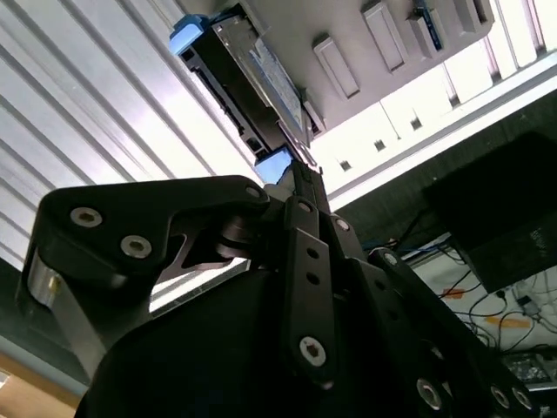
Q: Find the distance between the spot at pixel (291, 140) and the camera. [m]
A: 0.187m.
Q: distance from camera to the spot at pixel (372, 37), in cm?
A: The camera is 28.7cm from the spot at pixel (372, 37).
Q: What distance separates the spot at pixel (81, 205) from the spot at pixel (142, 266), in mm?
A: ~21mm
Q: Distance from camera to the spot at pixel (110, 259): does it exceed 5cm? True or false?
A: True.
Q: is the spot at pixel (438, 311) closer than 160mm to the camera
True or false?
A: True.
